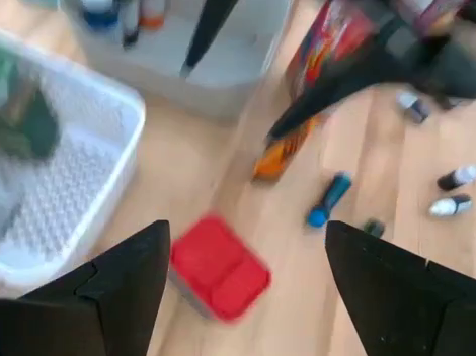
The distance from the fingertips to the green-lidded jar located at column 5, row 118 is 20 cm.
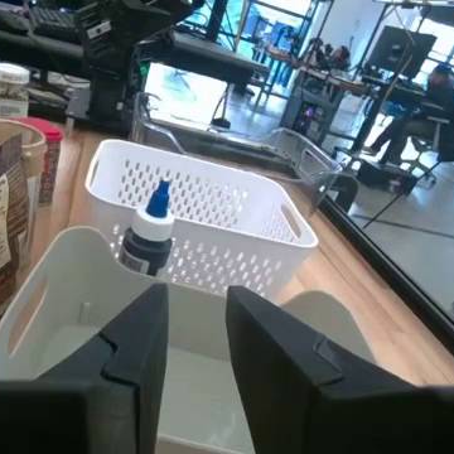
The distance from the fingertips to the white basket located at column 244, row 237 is 21 cm.
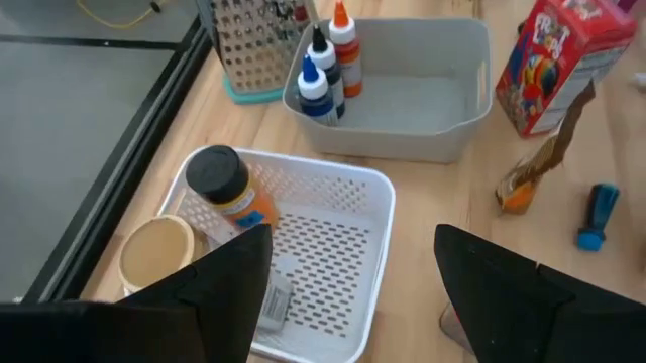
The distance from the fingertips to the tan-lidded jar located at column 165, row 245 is 18 cm.
